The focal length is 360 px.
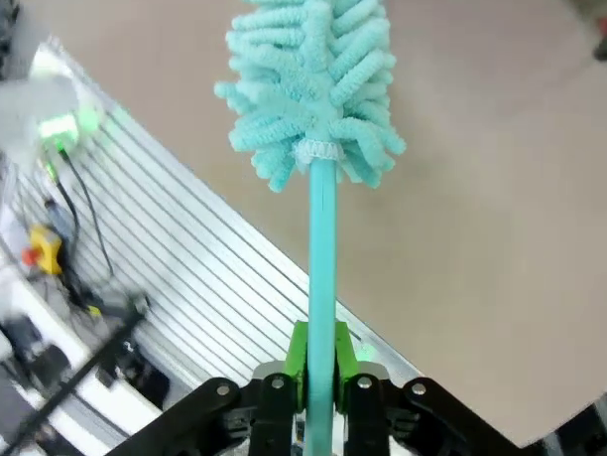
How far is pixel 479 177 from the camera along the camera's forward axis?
306mm

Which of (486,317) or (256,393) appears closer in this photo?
(256,393)

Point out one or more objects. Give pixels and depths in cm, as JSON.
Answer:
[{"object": "handle", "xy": [322, 237], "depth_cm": 11.7}]

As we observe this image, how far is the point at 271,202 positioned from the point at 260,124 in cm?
26.4

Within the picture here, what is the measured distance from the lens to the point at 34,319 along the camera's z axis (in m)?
0.68

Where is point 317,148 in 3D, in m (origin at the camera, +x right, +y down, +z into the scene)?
(0.005, -0.025, 0.111)

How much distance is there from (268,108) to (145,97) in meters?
0.34

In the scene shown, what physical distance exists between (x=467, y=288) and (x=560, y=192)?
0.454 feet

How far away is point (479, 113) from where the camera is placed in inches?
11.29

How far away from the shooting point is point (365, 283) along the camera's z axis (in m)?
0.38

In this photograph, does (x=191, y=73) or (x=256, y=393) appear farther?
(x=191, y=73)

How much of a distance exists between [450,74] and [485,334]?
0.27 metres

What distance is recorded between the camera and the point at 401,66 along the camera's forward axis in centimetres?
29.4

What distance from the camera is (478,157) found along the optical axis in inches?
11.85

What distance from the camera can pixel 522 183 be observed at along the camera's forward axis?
294 mm

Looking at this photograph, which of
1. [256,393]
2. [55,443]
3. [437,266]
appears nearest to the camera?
[256,393]

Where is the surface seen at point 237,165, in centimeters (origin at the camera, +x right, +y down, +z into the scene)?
(-7.0, -6.7, 37.7)

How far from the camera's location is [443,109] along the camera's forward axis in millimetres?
297
